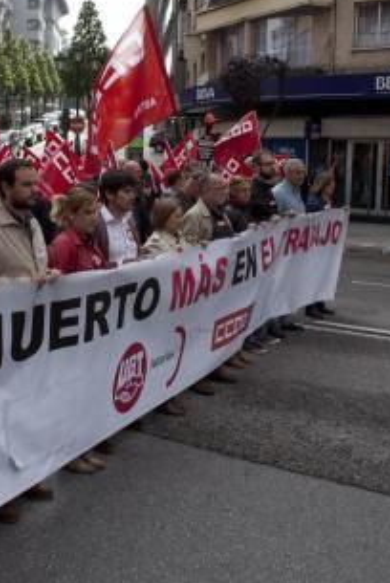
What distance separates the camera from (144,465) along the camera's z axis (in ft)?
16.3

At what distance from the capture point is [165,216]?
6.15 meters

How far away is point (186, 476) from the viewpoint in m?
4.81

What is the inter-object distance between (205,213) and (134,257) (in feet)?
3.02

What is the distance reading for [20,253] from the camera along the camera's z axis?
15.4 feet

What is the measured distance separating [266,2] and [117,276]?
75.3 feet

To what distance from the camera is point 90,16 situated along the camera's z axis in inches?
2469

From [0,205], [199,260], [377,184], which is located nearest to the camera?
[0,205]

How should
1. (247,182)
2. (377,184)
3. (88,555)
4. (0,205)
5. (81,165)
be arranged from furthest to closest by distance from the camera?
(377,184)
(81,165)
(247,182)
(0,205)
(88,555)

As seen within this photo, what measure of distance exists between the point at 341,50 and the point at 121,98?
19.3 metres

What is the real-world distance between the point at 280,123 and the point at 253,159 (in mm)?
16765

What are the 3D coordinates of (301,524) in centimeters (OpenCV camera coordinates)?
(52, 117, 428)

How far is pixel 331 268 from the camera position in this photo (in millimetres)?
9754

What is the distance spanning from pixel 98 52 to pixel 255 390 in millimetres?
59185

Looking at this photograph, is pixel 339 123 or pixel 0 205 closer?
pixel 0 205

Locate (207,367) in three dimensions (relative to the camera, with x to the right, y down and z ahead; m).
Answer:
(0.08, 0.59, 6.50)

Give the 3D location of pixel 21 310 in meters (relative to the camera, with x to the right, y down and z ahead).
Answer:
(-0.90, 0.10, 4.16)

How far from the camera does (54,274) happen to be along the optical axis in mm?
4309

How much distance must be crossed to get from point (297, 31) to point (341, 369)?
67.0 feet

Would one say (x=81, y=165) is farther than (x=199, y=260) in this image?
Yes

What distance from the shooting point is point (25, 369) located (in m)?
4.19

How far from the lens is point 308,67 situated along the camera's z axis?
25.1 meters

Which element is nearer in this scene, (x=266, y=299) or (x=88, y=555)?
(x=88, y=555)
